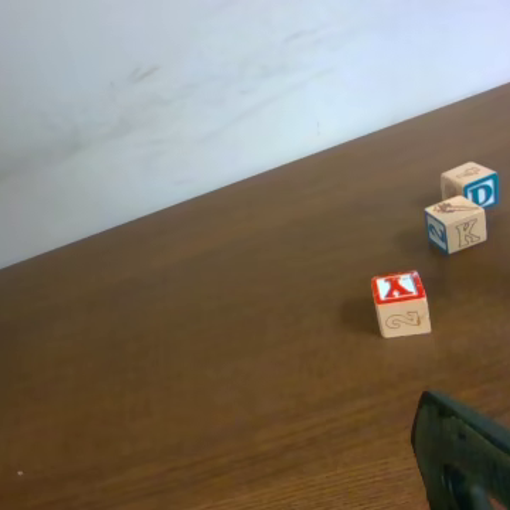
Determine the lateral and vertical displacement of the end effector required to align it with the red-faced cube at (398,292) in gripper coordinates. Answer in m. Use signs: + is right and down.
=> [+0.136, +0.081]
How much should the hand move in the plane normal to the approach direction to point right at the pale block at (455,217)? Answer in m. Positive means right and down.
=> [+0.198, +0.052]
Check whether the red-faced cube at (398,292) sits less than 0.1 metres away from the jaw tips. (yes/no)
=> no
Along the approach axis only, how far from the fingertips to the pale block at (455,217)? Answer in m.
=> 0.249
